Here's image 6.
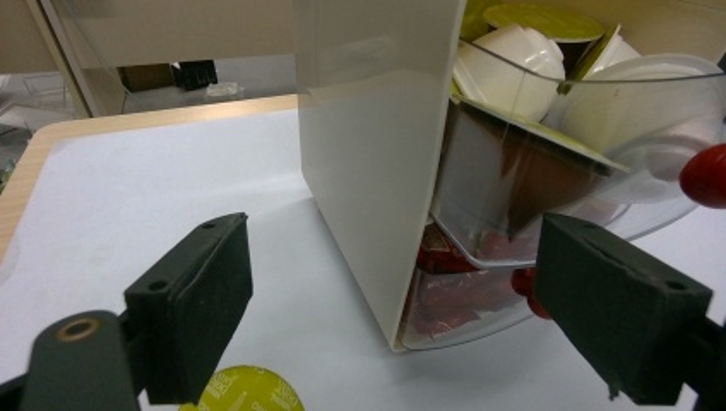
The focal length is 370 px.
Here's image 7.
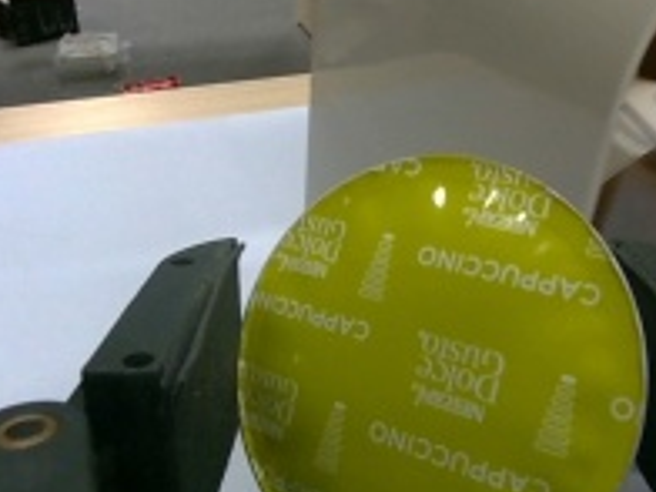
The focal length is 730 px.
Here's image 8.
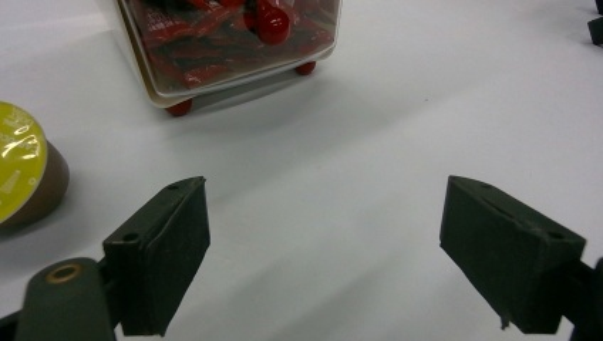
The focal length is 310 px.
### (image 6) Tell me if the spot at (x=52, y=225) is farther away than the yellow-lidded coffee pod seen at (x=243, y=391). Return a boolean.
true

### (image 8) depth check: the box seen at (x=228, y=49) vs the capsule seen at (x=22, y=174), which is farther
the box

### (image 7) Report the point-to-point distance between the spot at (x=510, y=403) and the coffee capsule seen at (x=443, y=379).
7 millimeters

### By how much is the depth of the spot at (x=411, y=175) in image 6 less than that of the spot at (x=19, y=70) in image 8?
88 millimeters

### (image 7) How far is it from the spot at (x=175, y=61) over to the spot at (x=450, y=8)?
1910 millimeters

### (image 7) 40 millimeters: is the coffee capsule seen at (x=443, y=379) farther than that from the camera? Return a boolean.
true

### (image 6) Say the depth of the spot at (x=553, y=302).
88 millimeters

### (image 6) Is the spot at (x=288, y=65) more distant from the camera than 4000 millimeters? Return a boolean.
false

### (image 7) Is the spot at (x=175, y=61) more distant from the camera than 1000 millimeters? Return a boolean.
true

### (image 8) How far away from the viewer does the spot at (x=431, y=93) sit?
220 millimeters

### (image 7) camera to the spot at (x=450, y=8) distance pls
178 millimeters

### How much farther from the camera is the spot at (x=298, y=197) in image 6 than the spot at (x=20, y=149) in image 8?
182 millimeters

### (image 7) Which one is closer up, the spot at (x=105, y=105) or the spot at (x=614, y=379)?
the spot at (x=614, y=379)

